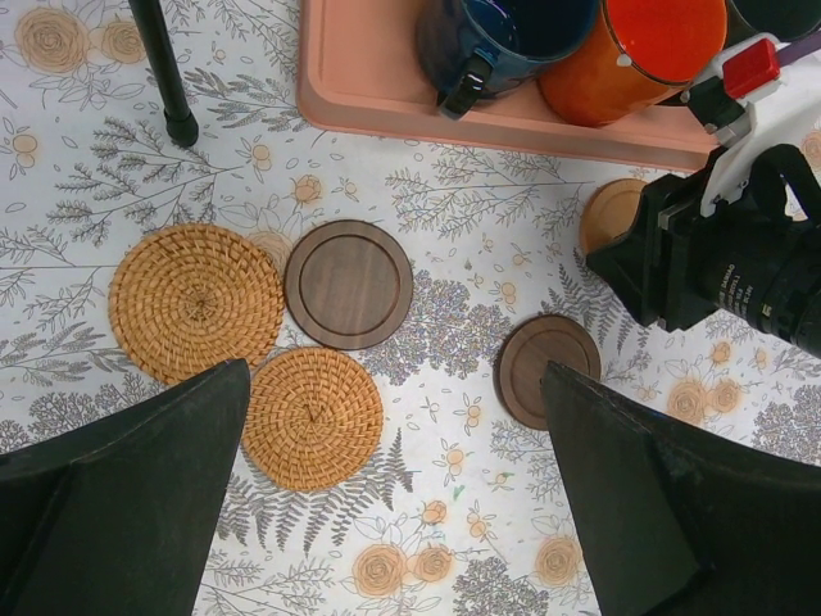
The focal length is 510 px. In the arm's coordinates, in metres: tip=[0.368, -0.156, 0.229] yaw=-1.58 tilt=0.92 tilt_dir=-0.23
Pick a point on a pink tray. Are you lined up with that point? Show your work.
Pink tray: pixel (363, 84)
Where the gripper would land if it went straight down: (316, 343)
Error right in the image ≈ 0.028 m
Error up in the image ≈ 0.175 m
Image right, in the arm's axes = (cos(yaw), sin(yaw)) = (cos(-1.58), sin(-1.58)) = (-0.009, -1.000)
Image up, in the arm's axes = (-sin(yaw), cos(yaw)) = (1.000, -0.009)
Move = error right × image right + error up × image up = 0.028 × (-0.009, -1.000) + 0.175 × (1.000, -0.009) = (0.175, -0.030) m
New position = tip + move = (0.368, -0.156) + (0.175, -0.030) = (0.543, -0.186) m
Distance to move = √(0.175² + (-0.030)²) = 0.178 m
Lined up (within 0.02 m)? 0.178 ≥ 0.02, so no
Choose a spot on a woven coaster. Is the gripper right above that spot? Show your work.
Woven coaster: pixel (195, 298)
Where the gripper would land if it went straight down: (316, 343)
Error right in the image ≈ -0.078 m
Error up in the image ≈ 0.029 m
Image right, in the arm's axes = (cos(yaw), sin(yaw)) = (cos(-1.58), sin(-1.58)) = (-0.009, -1.000)
Image up, in the arm's axes = (-sin(yaw), cos(yaw)) = (1.000, -0.009)
Move = error right × image right + error up × image up = -0.078 × (-0.009, -1.000) + 0.029 × (1.000, -0.009) = (0.030, 0.078) m
New position = tip + move = (0.368, -0.156) + (0.030, 0.078) = (0.398, -0.078) m
Distance to move = √(0.030² + 0.078²) = 0.084 m
Lined up (within 0.02 m)? 0.084 ≥ 0.02, so no
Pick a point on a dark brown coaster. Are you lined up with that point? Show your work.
Dark brown coaster: pixel (349, 276)
Where the gripper would land if it went straight down: (316, 343)
Error right in the image ≈ 0.022 m
Error up in the image ≈ 0.046 m
Image right, in the arm's axes = (cos(yaw), sin(yaw)) = (cos(-1.58), sin(-1.58)) = (-0.009, -1.000)
Image up, in the arm's axes = (-sin(yaw), cos(yaw)) = (1.000, -0.009)
Move = error right × image right + error up × image up = 0.022 × (-0.009, -1.000) + 0.046 × (1.000, -0.009) = (0.046, -0.022) m
New position = tip + move = (0.368, -0.156) + (0.046, -0.022) = (0.414, -0.178) m
Distance to move = √(0.046² + (-0.022)²) = 0.051 m
Lined up (within 0.02 m)? 0.051 ≥ 0.02, so no
